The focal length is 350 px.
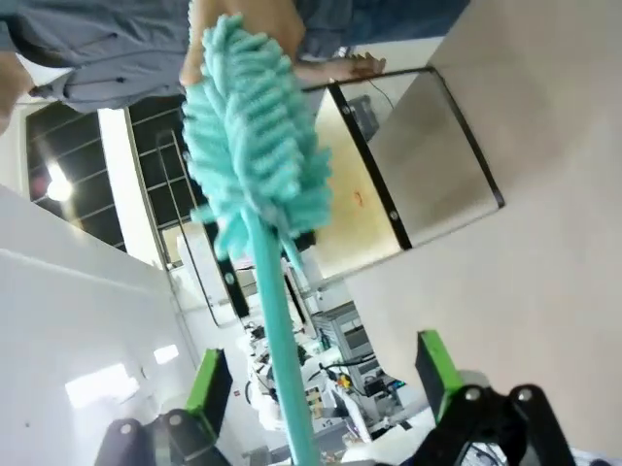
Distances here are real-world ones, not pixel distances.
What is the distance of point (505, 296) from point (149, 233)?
14.779ft

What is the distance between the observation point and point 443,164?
0.541 meters

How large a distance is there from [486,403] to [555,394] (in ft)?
1.645

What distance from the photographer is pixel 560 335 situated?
1.247 feet

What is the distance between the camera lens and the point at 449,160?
1.716 ft

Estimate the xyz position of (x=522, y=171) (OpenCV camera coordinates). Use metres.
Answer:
(0.267, -0.088, 0.372)

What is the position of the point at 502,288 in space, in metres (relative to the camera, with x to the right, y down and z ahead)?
(0.312, 0.071, 0.495)

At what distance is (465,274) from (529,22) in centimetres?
45.6

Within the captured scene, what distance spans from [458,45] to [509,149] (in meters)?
0.152

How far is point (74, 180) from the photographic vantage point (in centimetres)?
404.0

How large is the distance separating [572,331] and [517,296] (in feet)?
0.387

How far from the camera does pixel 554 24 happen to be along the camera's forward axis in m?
0.226

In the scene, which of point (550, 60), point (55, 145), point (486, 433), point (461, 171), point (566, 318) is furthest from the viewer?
point (55, 145)

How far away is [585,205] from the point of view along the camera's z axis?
286 millimetres

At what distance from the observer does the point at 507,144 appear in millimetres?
379

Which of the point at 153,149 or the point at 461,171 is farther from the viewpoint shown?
the point at 153,149

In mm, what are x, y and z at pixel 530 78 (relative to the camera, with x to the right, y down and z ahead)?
(242, -177, 296)

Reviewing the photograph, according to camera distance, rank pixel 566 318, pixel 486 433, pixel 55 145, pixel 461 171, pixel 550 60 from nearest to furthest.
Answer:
pixel 486 433 → pixel 550 60 → pixel 566 318 → pixel 461 171 → pixel 55 145

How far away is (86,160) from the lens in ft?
13.454

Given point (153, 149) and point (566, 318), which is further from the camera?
point (153, 149)

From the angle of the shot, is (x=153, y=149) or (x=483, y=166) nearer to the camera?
(x=483, y=166)

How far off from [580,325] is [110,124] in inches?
205.42

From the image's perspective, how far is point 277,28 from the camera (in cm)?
21.5
